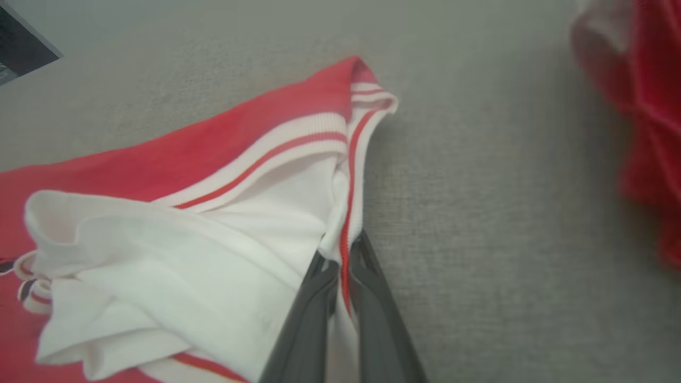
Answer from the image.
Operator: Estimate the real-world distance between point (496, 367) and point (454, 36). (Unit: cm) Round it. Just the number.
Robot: 16
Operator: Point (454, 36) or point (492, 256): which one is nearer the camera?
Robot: point (492, 256)
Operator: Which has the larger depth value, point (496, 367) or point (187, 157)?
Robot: point (187, 157)
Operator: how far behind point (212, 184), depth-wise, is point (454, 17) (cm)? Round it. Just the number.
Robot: 3
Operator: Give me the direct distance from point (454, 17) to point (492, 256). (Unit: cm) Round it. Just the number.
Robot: 14
